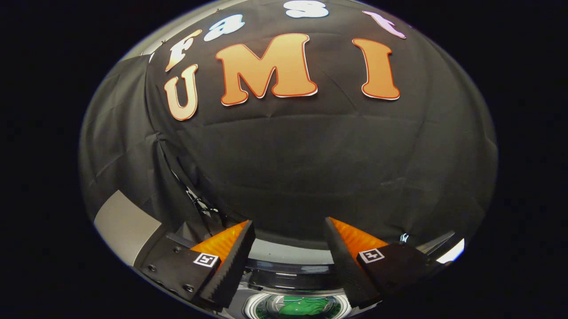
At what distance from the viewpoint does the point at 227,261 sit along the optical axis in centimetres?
6.9

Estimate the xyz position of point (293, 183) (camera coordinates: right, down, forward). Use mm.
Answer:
(25, 98, 690)

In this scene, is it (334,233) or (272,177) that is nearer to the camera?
(334,233)

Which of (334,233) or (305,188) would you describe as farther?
(305,188)

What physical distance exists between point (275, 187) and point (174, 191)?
2.786 feet

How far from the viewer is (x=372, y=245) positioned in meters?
0.080

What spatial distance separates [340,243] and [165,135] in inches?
45.87

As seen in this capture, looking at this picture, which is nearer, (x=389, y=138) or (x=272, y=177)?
(x=389, y=138)

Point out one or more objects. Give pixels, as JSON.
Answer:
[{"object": "washing machine", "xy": [288, 252]}, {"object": "green garment", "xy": [306, 306]}, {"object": "grey panel", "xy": [126, 228]}, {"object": "dark glossy band", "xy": [288, 277]}]

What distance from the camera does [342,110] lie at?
0.456 m

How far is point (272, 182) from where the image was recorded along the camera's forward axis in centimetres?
72.0

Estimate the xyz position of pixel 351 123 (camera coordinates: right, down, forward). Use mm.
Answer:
(229, -175, 475)

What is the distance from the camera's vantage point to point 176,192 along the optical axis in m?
0.882

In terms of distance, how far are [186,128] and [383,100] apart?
97.2cm

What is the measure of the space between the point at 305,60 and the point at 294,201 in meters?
0.752

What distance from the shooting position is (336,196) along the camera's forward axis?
67.2 cm

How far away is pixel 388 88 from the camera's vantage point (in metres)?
0.356

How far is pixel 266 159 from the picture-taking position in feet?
2.132
